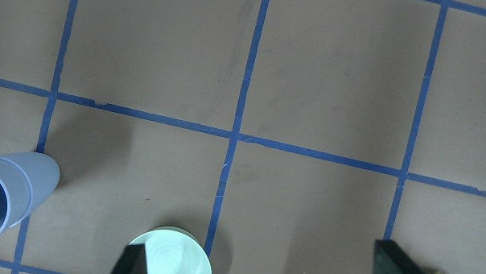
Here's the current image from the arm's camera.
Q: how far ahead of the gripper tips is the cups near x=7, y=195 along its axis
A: 19.1 cm
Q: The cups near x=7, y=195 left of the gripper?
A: Yep
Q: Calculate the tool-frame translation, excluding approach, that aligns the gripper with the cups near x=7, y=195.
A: Left by 22.4 cm / down by 4.0 cm
